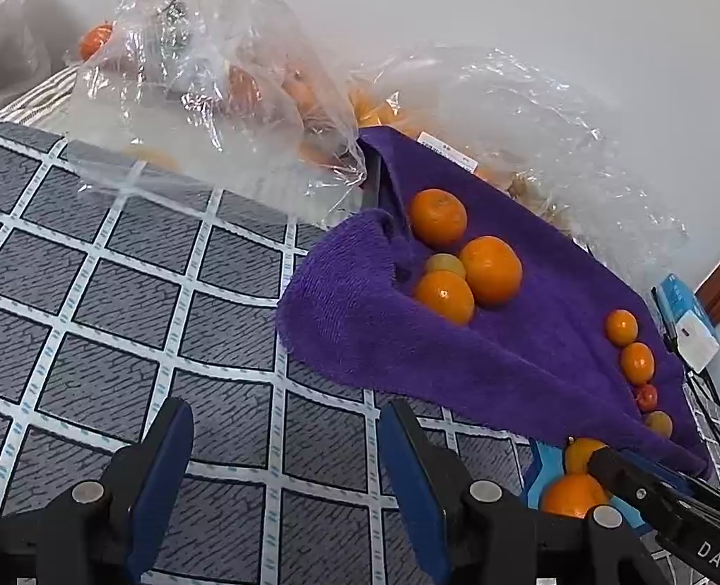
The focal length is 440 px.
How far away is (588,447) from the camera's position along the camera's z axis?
8.04 inches

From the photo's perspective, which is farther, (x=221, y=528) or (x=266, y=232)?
(x=266, y=232)

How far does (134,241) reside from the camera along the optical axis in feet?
0.55

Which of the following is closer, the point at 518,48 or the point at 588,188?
the point at 518,48

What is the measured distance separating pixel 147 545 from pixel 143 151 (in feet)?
0.64

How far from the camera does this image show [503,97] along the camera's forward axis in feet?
1.26

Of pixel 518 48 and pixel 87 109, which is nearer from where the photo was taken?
pixel 87 109

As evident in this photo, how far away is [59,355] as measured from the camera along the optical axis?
0.12 m

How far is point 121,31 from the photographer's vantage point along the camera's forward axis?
0.19 m

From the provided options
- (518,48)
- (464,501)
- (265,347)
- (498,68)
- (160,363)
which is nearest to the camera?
(464,501)

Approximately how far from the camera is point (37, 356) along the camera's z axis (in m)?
0.12

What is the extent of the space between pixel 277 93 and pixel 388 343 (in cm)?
18.1

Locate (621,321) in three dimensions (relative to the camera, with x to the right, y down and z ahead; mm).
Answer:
(240, 25, 344)

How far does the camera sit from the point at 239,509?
12.0 cm

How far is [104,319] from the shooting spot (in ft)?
0.46

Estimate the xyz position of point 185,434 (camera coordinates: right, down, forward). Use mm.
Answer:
(-43, 36, 99)

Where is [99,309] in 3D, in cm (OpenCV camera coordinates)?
(-9.6, 0.6, 14.0)

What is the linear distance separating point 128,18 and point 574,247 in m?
0.40

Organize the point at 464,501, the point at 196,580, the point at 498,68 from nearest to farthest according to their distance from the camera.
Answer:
the point at 464,501
the point at 196,580
the point at 498,68

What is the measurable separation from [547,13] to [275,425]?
0.48 meters

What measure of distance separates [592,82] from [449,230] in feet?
1.11

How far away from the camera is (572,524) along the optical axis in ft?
0.24

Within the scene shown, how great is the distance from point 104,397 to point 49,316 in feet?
0.13
